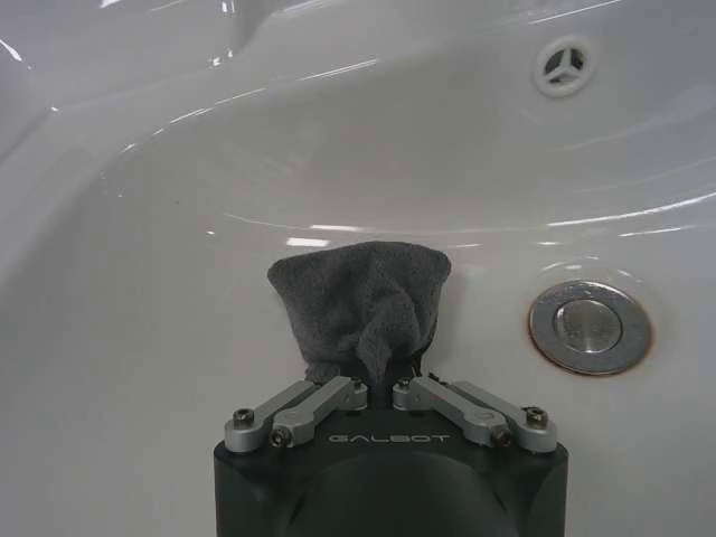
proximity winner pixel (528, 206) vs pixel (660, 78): pixel (660, 78)
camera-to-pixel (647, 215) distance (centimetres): 24
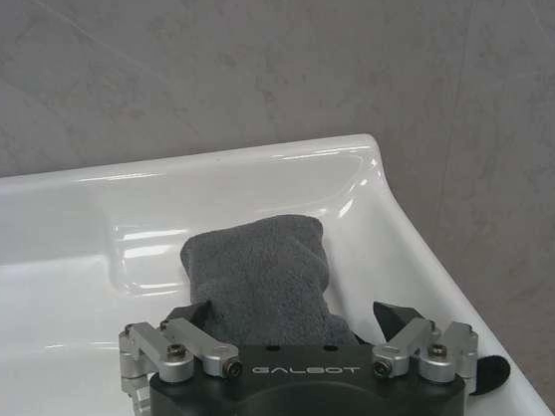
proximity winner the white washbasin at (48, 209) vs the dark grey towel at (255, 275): dark grey towel
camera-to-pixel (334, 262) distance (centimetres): 28
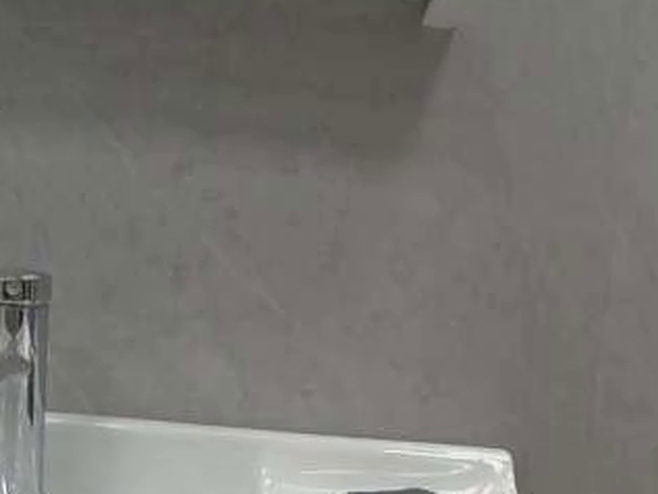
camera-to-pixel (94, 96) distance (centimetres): 72
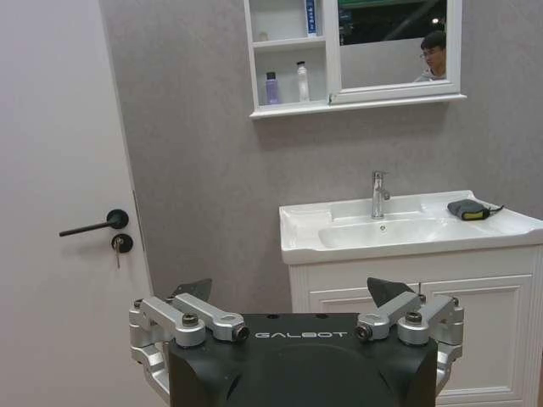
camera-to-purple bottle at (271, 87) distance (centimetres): 125
